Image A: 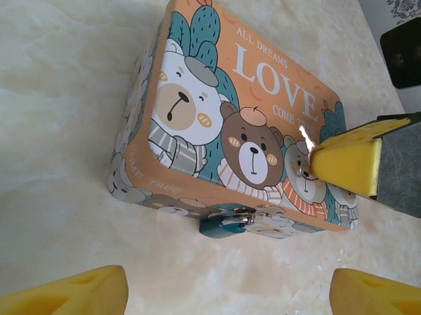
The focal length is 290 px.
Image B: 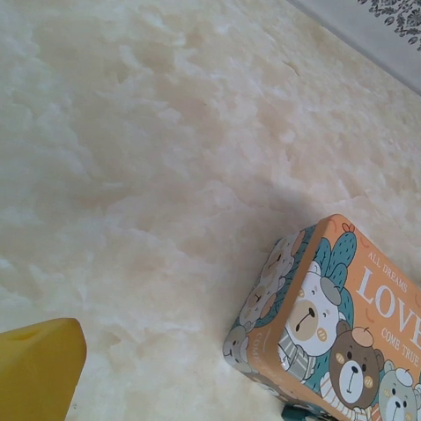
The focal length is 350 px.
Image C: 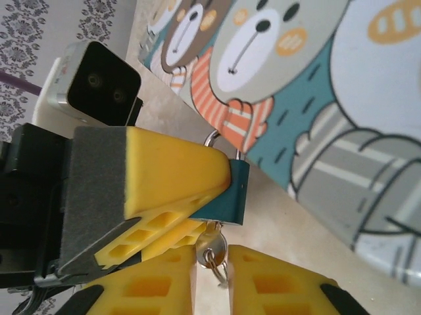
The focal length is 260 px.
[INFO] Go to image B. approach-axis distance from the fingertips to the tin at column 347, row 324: 115 mm.
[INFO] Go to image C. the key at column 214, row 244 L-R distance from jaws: 1 mm to the right.
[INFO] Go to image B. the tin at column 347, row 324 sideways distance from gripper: 64 mm to the right.
